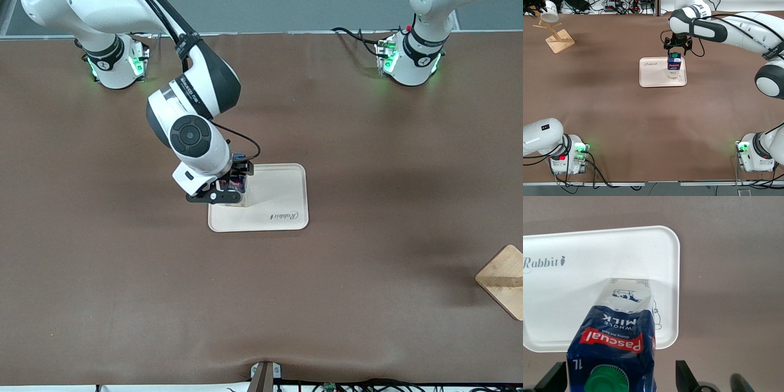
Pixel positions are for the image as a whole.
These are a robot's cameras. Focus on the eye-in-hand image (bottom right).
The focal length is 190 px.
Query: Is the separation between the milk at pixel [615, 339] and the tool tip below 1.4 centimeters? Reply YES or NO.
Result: NO
